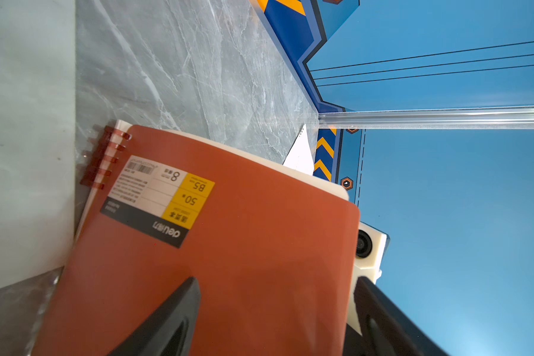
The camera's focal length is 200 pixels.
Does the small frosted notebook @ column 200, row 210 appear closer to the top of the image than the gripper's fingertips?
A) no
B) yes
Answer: B)
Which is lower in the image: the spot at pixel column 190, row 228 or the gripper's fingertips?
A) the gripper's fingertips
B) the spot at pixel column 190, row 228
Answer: A)
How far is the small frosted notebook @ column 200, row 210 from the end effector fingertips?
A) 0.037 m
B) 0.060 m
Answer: B)
